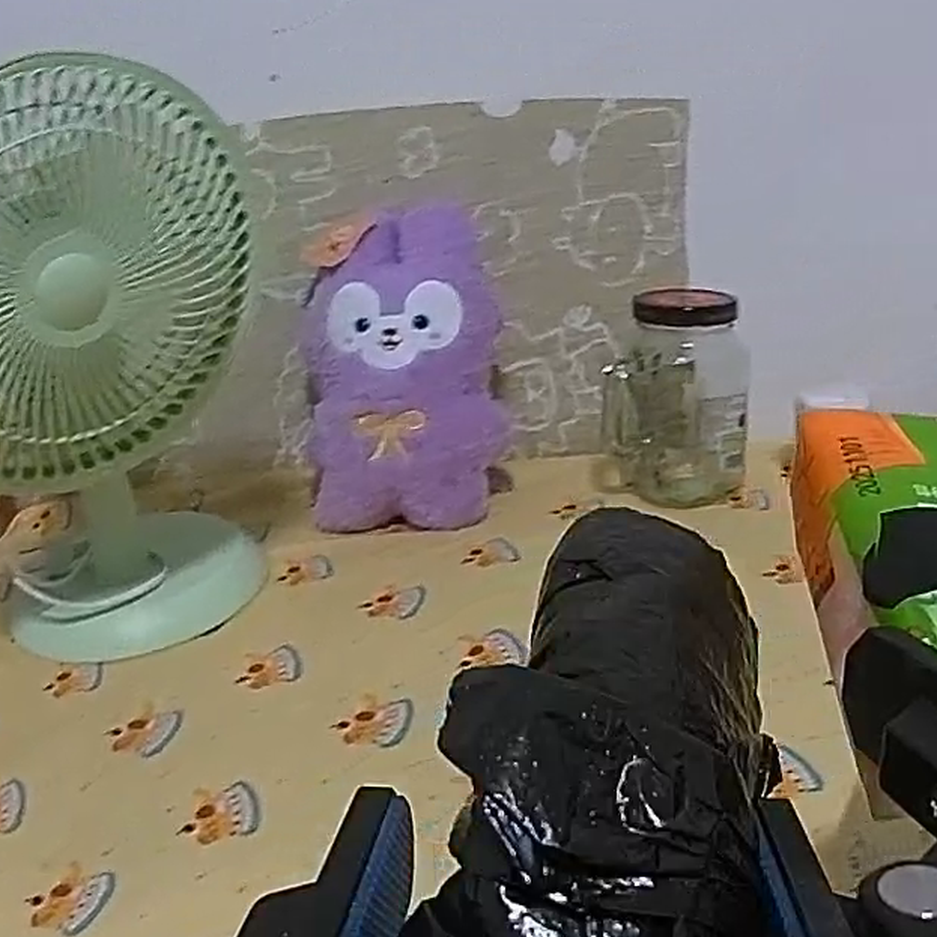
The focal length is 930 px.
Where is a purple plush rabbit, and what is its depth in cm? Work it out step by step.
Pixel: (399, 373)
Edges: (310, 372), (491, 364)
Size in pixels = √((491 - 310)² + (372 - 364)²) = 181 px
Real size ≈ 12.2 cm
Depth = focal length · real size / size in pixels = 930 · 12.2 / 181 = 62.7 cm
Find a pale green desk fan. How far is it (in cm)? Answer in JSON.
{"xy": [60, 321], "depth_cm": 35.5}
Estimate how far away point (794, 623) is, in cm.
48.5
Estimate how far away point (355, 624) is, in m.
0.502
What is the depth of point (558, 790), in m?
0.089
